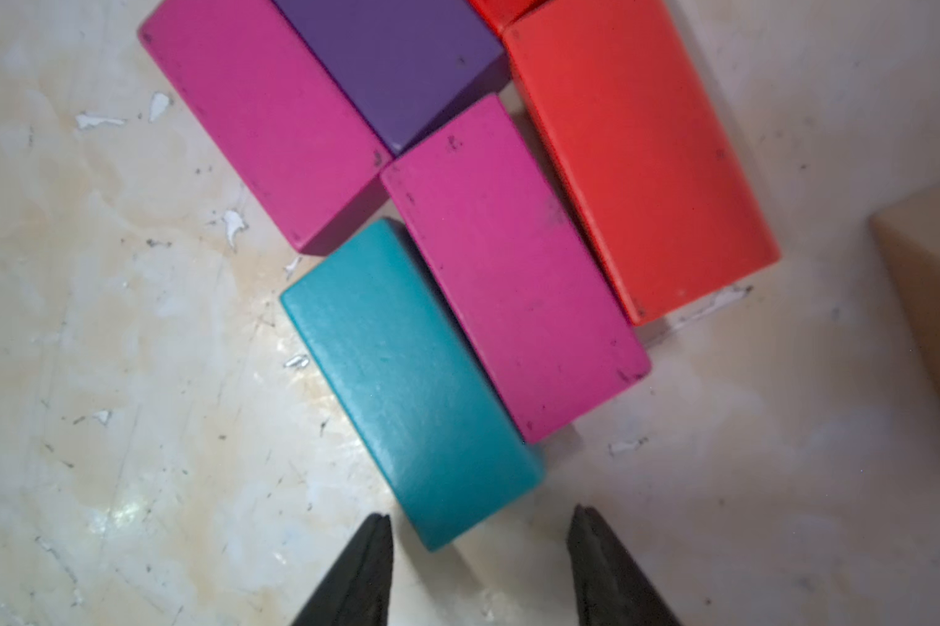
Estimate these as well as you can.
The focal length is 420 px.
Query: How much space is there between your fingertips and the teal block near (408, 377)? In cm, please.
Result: 4.0
